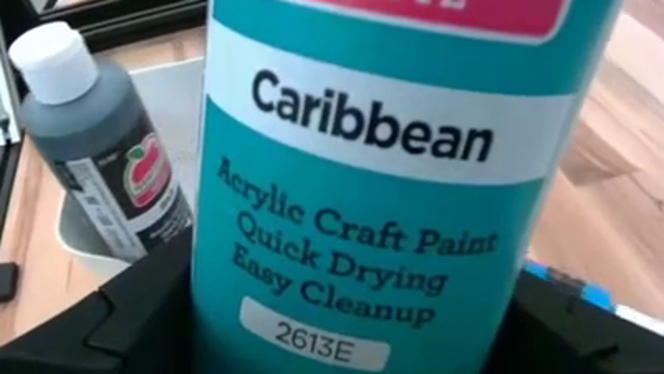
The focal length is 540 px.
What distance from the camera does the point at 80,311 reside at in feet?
0.217

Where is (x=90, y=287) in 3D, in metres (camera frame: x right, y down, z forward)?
(-0.147, 0.061, 0.316)

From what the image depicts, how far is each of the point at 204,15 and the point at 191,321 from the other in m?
0.463

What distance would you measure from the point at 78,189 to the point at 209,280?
6.92 inches

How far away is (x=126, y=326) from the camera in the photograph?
0.064m

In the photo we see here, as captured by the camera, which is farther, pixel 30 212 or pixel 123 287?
pixel 30 212

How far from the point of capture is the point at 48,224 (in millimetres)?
352

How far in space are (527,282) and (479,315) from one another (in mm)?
17

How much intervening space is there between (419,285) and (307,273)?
0.013 meters

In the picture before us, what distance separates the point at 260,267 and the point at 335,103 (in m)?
0.023

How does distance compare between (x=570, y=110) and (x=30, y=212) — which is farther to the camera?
(x=30, y=212)

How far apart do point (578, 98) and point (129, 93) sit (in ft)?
0.629

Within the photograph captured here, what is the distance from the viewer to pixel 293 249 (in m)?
0.064

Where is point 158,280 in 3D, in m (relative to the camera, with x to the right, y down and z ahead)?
(-0.025, 0.014, 0.077)

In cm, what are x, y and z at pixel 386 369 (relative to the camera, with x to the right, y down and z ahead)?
(0.7, 2.3, 6.9)

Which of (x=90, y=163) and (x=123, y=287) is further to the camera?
(x=90, y=163)

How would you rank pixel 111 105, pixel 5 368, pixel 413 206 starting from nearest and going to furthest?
pixel 5 368 → pixel 413 206 → pixel 111 105

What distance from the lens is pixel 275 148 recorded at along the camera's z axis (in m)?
0.060

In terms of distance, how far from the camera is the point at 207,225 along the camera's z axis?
0.072m

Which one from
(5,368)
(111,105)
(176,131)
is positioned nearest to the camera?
(5,368)

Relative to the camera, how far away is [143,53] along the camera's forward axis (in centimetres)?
48.0

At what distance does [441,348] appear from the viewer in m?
0.070

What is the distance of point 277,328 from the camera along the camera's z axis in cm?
6.9
